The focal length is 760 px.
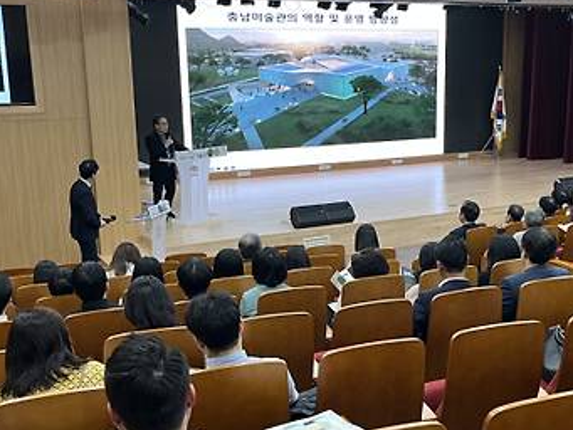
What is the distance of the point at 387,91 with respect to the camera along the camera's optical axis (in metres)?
15.4

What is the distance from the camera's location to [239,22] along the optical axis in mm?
14075

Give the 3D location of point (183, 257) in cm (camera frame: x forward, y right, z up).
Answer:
(724, -93, -40)

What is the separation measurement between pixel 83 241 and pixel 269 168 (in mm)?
6519

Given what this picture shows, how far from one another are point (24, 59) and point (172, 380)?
8052 millimetres

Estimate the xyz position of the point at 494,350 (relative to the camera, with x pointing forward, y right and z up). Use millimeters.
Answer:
(2964, 832, -542)

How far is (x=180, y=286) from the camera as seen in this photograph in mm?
5027

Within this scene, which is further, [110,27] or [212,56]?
[212,56]

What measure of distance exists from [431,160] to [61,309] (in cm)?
1200

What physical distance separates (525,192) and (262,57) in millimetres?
5477

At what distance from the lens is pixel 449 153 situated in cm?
1617

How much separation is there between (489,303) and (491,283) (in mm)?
1185

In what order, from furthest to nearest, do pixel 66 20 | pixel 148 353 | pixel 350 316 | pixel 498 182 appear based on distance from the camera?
pixel 498 182 → pixel 66 20 → pixel 350 316 → pixel 148 353

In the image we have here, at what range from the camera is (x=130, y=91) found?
31.6 ft

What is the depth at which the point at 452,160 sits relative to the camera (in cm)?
1603

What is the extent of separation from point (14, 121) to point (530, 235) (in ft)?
22.4

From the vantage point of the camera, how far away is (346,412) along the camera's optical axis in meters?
2.87

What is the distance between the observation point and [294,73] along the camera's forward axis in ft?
48.3

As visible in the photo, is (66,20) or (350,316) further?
(66,20)

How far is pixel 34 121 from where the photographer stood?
30.6 ft

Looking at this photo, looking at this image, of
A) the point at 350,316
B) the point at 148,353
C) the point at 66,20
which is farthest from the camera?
the point at 66,20

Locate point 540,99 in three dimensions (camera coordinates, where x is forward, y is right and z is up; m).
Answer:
(16.05, 5.49, 2.50)
